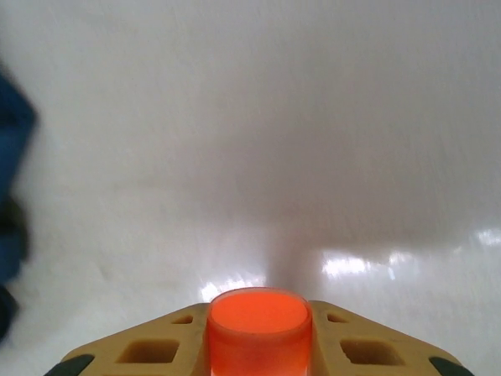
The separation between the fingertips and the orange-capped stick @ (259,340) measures 2.1 centimetres.
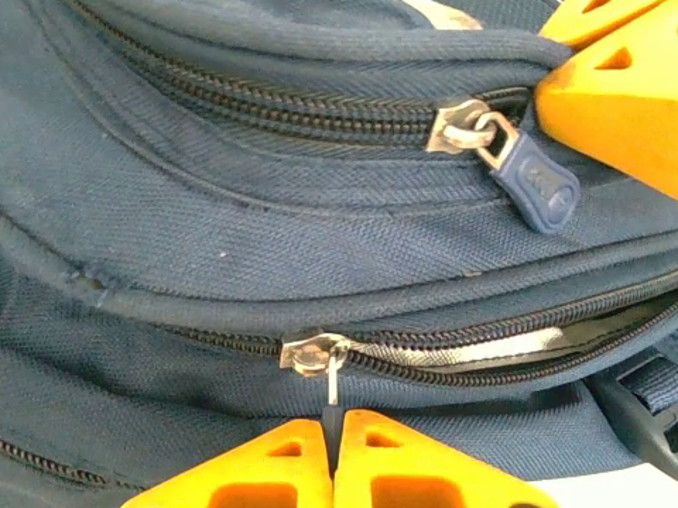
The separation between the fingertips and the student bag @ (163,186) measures 5.3 centimetres.
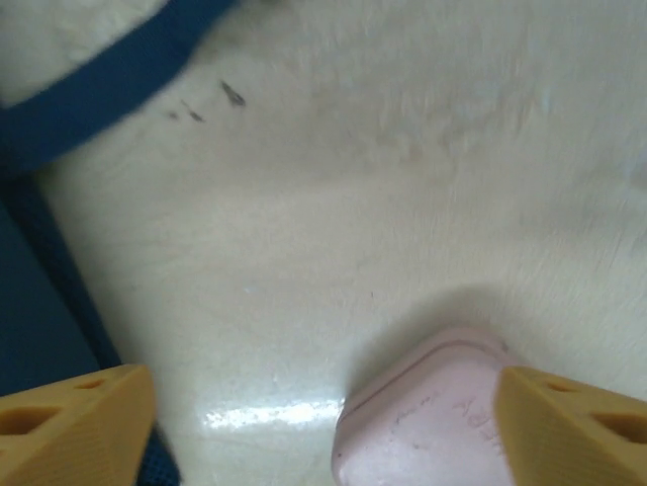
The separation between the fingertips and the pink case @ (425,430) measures 4.8 centimetres.
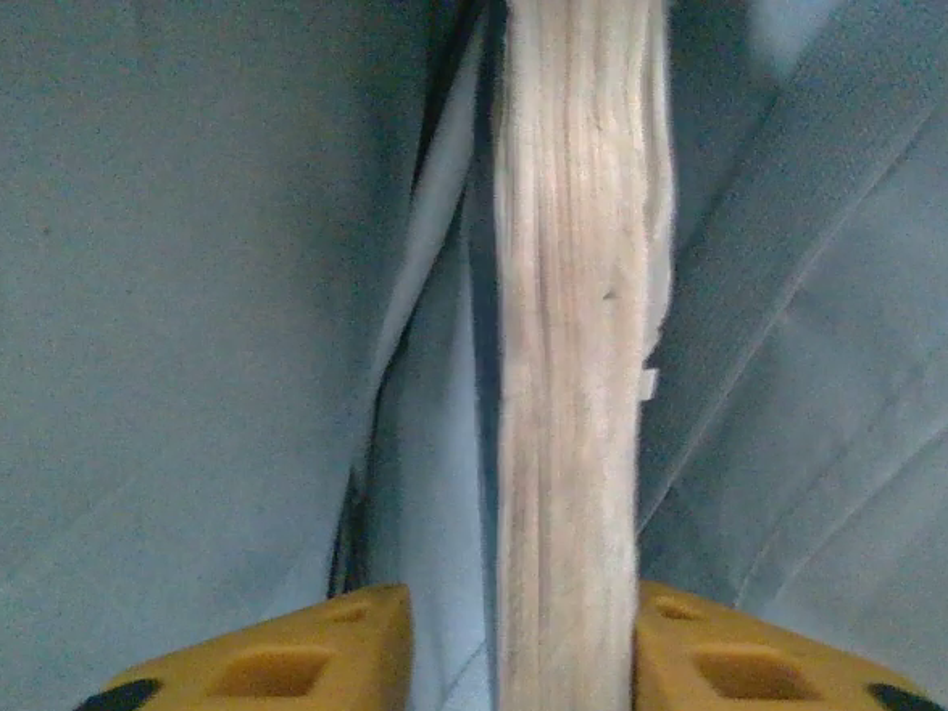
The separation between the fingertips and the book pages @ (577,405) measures 4.4 centimetres.
